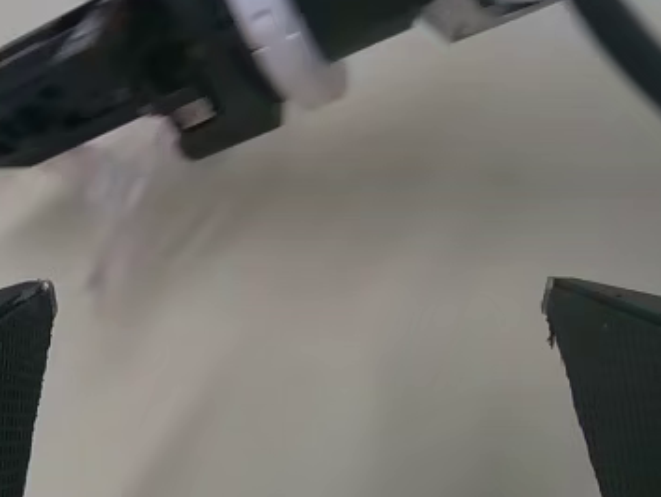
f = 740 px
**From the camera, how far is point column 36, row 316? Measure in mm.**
Approximately 92 mm.

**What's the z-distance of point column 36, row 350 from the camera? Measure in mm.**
Point column 36, row 350 sits about 92 mm away.

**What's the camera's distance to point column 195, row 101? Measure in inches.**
I'd estimate 6.9 in.

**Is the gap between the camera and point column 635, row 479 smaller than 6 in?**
Yes

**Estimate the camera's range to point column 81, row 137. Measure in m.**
I'd say 0.188 m.

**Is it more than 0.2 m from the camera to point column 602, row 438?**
No

